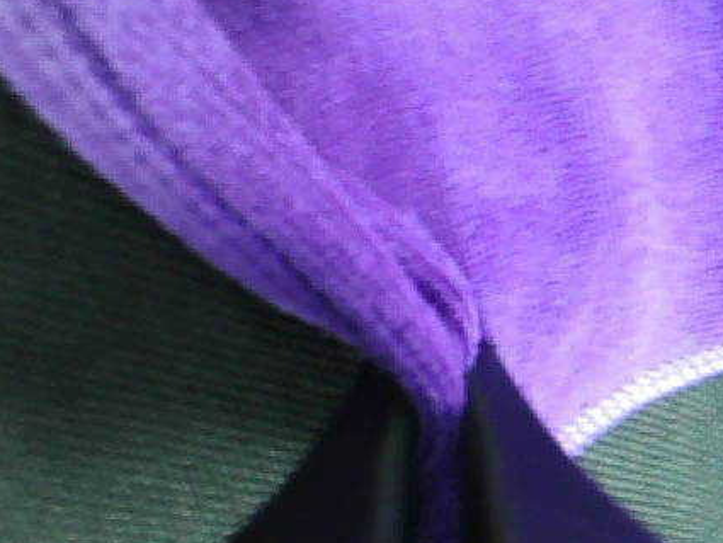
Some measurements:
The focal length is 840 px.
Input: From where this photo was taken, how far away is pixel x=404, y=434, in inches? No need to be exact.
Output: 4 inches
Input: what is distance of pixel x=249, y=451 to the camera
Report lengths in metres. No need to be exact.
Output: 0.11 metres
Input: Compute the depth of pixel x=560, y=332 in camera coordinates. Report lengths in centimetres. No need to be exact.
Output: 13 centimetres
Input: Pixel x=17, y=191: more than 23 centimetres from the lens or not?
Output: no
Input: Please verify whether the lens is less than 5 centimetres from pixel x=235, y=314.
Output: no
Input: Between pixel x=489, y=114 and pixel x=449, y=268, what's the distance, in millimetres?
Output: 21 millimetres
